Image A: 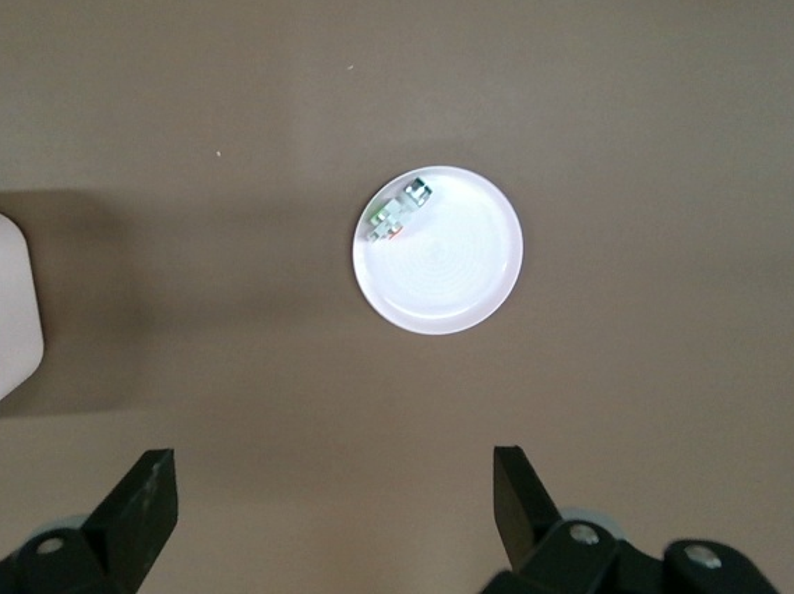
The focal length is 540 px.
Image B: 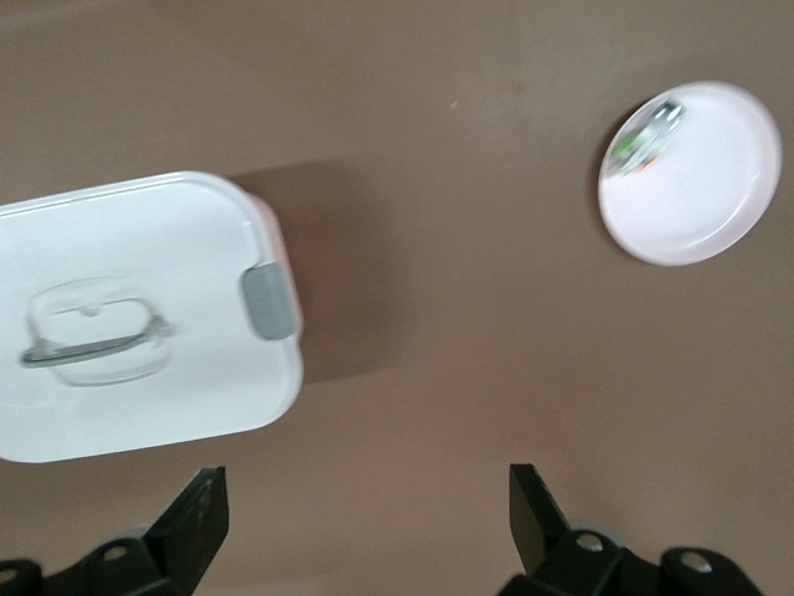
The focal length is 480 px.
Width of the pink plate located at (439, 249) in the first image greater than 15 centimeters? yes
